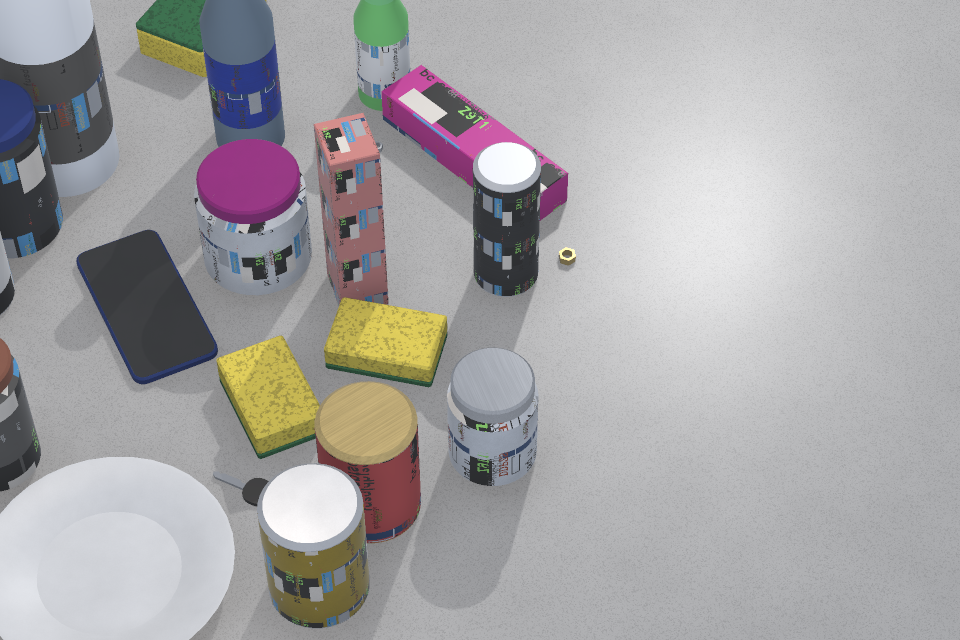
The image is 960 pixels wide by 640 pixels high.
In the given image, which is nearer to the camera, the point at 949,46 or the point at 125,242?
the point at 125,242

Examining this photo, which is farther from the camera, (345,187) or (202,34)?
(202,34)

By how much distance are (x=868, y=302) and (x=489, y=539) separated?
15.14 inches

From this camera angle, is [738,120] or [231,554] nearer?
[231,554]

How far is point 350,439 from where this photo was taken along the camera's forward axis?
1521 millimetres

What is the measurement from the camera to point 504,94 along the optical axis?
6.212 ft

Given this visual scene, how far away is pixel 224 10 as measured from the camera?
5.647ft

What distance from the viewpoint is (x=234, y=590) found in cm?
157.1

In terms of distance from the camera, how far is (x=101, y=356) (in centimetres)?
170.9

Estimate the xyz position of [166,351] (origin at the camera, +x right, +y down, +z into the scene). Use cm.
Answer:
(-24.9, 2.5, 170.1)

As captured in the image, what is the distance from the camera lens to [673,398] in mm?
1681

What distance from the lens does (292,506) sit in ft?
4.87

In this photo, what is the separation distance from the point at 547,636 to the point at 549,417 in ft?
0.65

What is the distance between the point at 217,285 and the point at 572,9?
44.6 centimetres

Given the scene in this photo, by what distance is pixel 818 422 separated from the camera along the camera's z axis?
1.67 metres

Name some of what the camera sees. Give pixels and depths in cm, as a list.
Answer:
- key (246, 488): 162.4 cm
- sponge (386, 342): 168.5 cm

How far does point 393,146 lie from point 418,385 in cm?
26.3

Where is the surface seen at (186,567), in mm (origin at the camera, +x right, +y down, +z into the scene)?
(-216, 182, 1577)
